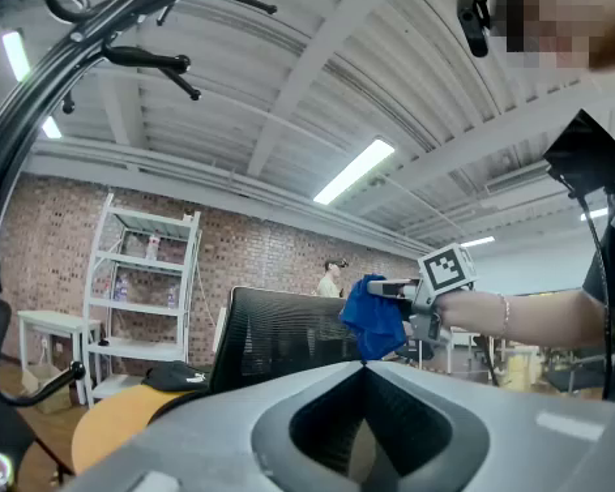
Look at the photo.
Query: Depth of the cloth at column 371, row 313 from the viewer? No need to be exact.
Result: 0.3 m
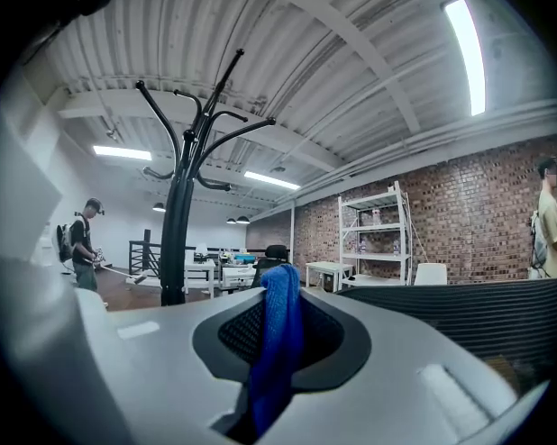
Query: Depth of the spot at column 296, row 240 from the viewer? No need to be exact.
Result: 4.4 m
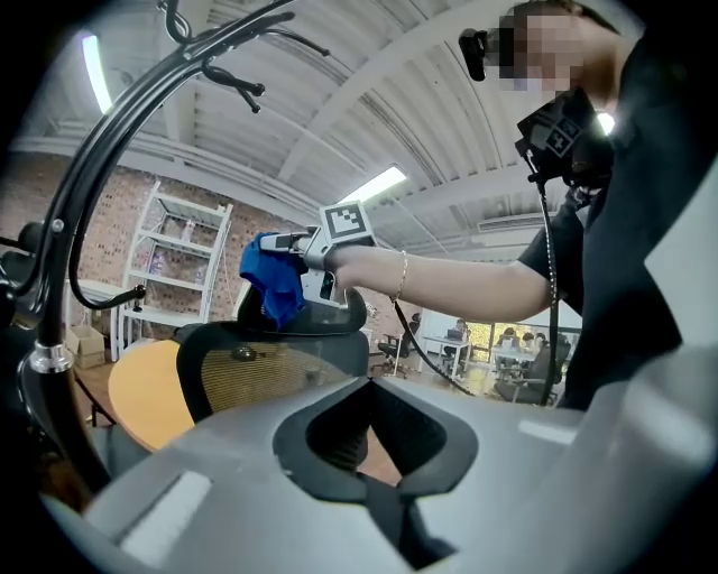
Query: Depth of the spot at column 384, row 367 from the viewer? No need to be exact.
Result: 3.0 m
